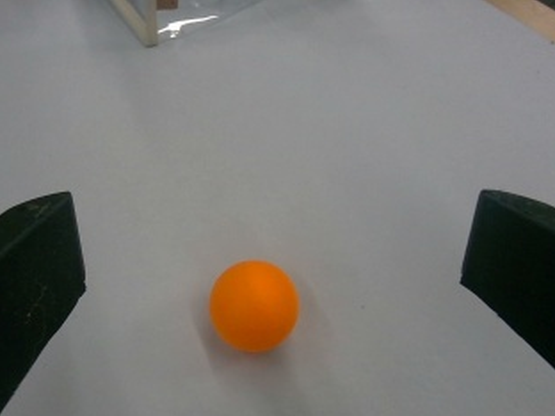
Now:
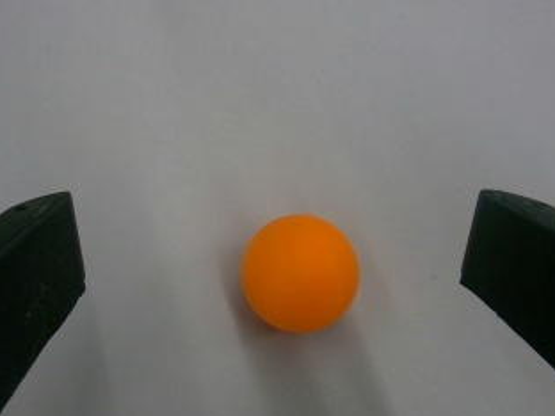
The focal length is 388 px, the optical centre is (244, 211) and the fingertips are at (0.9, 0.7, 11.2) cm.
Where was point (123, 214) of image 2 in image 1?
[109, 273]
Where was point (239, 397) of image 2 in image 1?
[211, 415]
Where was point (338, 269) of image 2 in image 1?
[281, 295]
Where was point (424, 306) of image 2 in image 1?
[357, 330]
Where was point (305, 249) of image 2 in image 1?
[255, 281]
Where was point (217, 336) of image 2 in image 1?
[191, 365]
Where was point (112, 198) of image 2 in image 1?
[100, 261]
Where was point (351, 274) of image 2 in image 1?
[294, 303]
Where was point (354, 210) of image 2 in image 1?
[297, 260]
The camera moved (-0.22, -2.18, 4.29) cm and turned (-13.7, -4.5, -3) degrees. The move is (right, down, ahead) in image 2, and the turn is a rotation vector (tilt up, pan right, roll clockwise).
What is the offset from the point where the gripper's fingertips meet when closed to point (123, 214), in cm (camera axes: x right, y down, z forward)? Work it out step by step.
In image 1: (109, 273)
Lens distortion: small
With the camera's turn undone = (109, 273) rotated by (13.7, 4.5, 3) degrees = (143, 173)
Shift in y = 173 − 214 = -41 px
Pixels from centre = 173 − 211 = -38 px
Depth = (focal length × move down − pixels from centre × move ahead) / shift = (388 × (-2.18) − (-38) × 4.29) / (-41) = (-845.84 − (-163.02)) / (-41) = -682.82 / (-41) = 16.7 cm
Right of the camera = (x − centre x) × depth / focal length = (123 − 244) × 16.7 / 388 = -5.2 cm
Down from the camera = (y − centre y) × depth / focal length = (214 − 211) × 16.7 / 388 = 0.1 cm
From the fingertips = (right, down, depth) − fingertips = (-5.2, 0.1, 16.7) − (0.9, 0.7, 11.2) = (-6.1, -0.6, 5.5) cm
If I closed now, would that point be between the fingertips? no
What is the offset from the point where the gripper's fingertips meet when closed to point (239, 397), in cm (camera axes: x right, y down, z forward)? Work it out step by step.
In image 1: (211, 415)
Lens distortion: small
With the camera's turn undone = (211, 415) rotated by (13.7, 4.5, 3) degrees = (236, 306)
Shift in y = 306 − 397 = -91 px
Pixels from centre = 306 − 211 = 95 px
Depth = (focal length × move down − pixels from centre × move ahead) / shift = (388 × (-2.18) − 95 × 4.29) / (-91) = (-845.84 − 407.55) / (-91) = -1253.39 / (-91) = 13.8 cm
Right of the camera = (x − centre x) × depth / focal length = (239 − 244) × 13.8 / 388 = -0.2 cm
Down from the camera = (y − centre y) × depth / focal length = (397 − 211) × 13.8 / 388 = 6.6 cm
From the fingertips = (right, down, depth) − fingertips = (-0.2, 6.6, 13.8) − (0.9, 0.7, 11.2) = (-1.1, 5.9, 2.6) cm
If I closed now, would that point be between the fingertips? no
